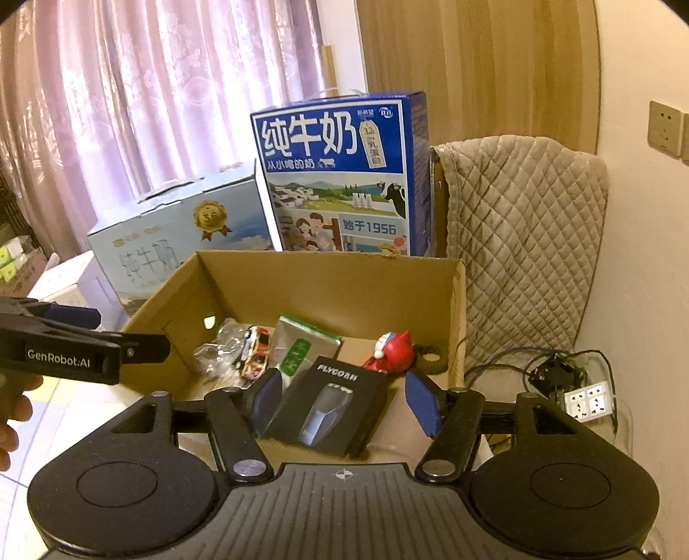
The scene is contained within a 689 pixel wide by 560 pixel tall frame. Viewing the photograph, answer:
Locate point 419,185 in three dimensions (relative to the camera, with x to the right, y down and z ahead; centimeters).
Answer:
(9.2, -13.9, 37.1)

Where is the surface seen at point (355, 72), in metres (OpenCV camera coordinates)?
(0.020, -0.383, 0.449)

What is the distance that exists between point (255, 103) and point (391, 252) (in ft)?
3.40

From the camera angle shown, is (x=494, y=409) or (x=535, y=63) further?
(x=535, y=63)

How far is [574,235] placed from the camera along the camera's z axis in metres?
0.52

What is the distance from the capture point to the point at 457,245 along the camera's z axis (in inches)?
20.06

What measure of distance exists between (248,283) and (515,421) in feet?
1.22

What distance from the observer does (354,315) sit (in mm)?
383

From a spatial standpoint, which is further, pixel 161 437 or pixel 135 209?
pixel 135 209

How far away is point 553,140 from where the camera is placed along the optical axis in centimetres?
43.6

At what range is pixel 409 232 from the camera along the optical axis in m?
0.39

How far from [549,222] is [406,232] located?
1.099 ft

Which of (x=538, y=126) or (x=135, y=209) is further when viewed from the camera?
(x=538, y=126)

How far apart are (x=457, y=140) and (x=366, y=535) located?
53.8 cm

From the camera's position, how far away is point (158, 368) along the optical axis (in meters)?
0.33

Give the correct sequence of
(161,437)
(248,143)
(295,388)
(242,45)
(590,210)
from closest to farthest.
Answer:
(161,437)
(295,388)
(590,210)
(242,45)
(248,143)

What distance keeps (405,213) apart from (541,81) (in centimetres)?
39.3

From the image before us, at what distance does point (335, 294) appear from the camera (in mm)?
370

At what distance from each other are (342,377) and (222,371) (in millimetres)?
148

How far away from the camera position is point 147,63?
850 millimetres

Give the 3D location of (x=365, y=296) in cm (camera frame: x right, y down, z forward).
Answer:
(2.3, -0.2, 35.8)

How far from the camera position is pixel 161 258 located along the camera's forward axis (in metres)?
0.40

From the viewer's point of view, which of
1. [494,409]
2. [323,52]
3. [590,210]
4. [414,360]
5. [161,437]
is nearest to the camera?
[161,437]
